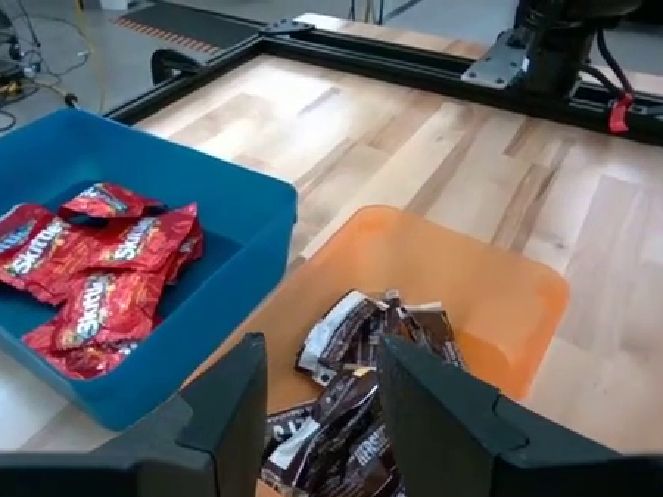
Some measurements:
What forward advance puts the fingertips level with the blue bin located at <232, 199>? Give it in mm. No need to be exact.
260mm.
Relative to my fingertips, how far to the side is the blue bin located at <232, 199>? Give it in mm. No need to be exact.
Left 47mm.
